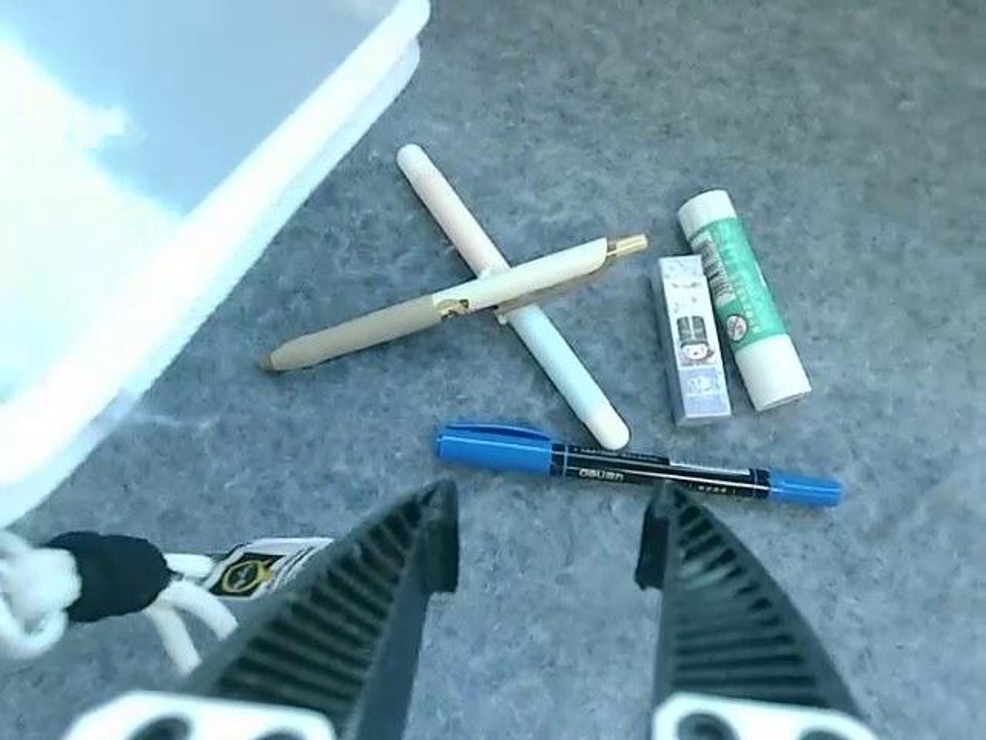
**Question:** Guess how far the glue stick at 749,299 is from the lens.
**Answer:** Approximately 24.6cm.

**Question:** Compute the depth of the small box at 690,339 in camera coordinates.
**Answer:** Approximately 24.4cm.

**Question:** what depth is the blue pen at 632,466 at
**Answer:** Approximately 23.7cm.

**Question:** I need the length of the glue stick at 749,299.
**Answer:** Approximately 8.3cm.

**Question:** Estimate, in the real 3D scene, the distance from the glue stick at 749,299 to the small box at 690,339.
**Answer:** Approximately 2.5cm.

